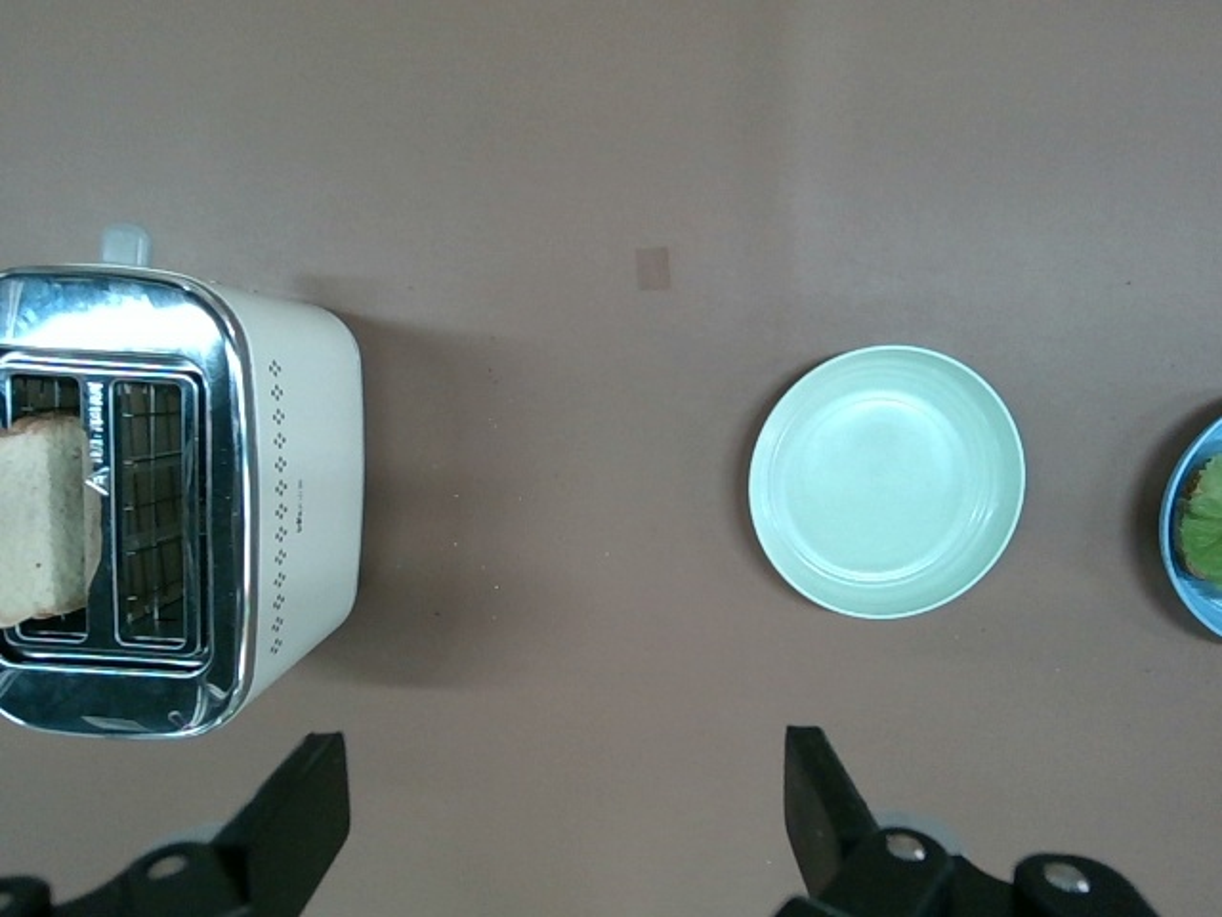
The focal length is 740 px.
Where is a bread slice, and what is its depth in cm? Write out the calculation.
Position in the image: (44, 520)
Endpoints: (49, 415), (49, 616)
Apparent size = 616 - 415 = 201 px
Physical size: about 10.4 cm
Depth = focal length * physical size / apparent size = 740 * 10.4 / 201 = 38.3 cm
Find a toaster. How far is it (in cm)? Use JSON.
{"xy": [287, 509], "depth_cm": 41.6}
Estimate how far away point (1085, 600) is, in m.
0.561
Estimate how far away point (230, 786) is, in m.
0.589
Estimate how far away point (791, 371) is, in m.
0.545
